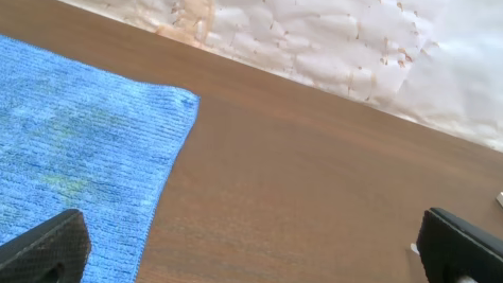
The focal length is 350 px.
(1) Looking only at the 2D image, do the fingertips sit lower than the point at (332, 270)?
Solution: no
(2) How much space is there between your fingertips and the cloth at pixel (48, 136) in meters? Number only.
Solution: 0.293
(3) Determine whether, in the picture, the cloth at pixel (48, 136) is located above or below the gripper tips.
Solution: above
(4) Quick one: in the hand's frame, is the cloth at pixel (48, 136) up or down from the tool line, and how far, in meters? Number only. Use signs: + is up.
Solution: -0.097
